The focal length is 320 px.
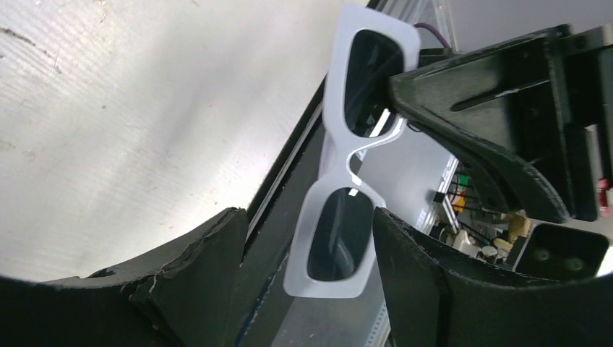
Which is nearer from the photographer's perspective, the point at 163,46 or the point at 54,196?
the point at 54,196

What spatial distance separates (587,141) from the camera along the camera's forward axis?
15.8cm

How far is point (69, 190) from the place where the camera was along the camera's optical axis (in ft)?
0.734

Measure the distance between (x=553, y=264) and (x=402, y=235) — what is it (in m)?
0.159

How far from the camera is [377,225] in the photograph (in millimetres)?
139

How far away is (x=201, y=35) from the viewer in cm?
27.4

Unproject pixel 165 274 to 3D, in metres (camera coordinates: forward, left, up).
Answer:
(0.072, 0.034, -0.022)

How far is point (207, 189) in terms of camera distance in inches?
12.24

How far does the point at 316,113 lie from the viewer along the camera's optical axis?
41.4 centimetres

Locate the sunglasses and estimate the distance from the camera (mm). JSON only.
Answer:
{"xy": [345, 163], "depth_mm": 152}

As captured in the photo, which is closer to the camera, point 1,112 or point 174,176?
point 1,112

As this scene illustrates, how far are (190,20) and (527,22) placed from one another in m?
0.641

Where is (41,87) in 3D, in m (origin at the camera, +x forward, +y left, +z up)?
(0.201, 0.175, 0.059)

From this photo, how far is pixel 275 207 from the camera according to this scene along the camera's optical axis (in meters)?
0.394

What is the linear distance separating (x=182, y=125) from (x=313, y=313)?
37.4 centimetres

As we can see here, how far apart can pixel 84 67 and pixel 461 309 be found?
263mm

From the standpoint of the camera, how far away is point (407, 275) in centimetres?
9.6

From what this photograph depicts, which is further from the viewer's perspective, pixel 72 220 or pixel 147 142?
pixel 147 142
